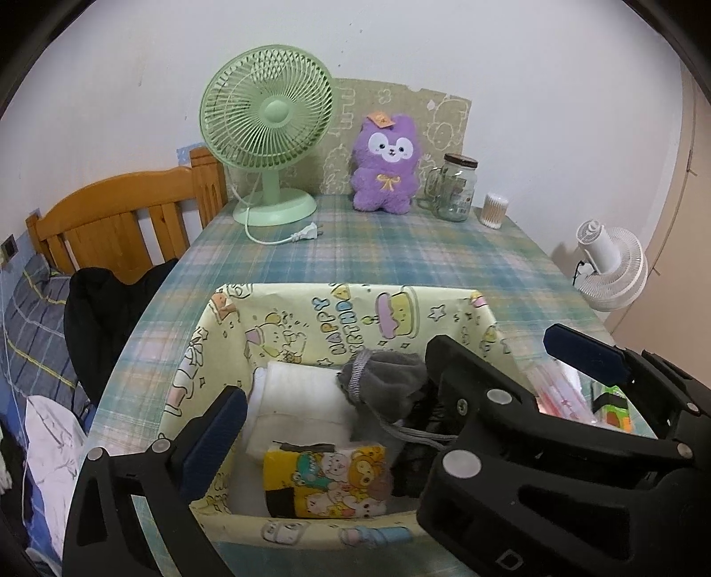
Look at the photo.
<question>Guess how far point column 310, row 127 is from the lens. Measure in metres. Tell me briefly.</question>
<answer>0.354 metres from the camera.</answer>
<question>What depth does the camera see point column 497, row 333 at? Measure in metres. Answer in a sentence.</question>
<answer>It's about 0.163 metres away.</answer>
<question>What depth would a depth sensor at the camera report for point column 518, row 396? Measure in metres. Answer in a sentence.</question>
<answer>It's about 0.059 metres away.</answer>
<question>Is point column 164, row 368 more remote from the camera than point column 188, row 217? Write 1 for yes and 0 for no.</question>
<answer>0</answer>
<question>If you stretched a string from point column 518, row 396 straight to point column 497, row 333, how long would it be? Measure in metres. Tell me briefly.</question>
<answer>Somewhere around 0.116 metres.</answer>
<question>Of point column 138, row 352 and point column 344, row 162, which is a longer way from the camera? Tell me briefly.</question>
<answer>Looks like point column 344, row 162.</answer>
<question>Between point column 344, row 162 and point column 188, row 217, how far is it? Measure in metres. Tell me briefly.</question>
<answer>0.420 metres or so.</answer>
